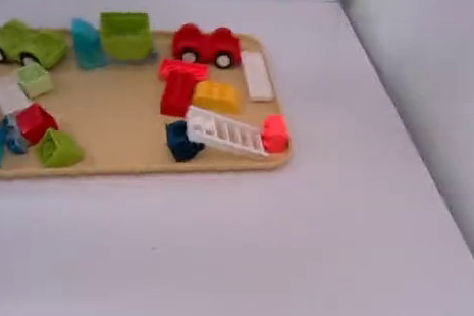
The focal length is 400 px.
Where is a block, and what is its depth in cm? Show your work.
Location: (213, 95)
Edges: (193, 92), (238, 101)
Apparent span = sqrt((238 - 193)^2 + (101 - 92)^2) = 46 px
Actual span ≈ 5.8 cm
Distance from the camera = focal length * actual span / apparent span = 400 * 5.8 / 46 = 50.4 cm
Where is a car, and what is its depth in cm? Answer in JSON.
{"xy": [13, 43], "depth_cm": 50.7}
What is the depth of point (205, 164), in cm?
45.1
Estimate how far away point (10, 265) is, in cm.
36.6
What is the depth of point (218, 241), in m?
0.41
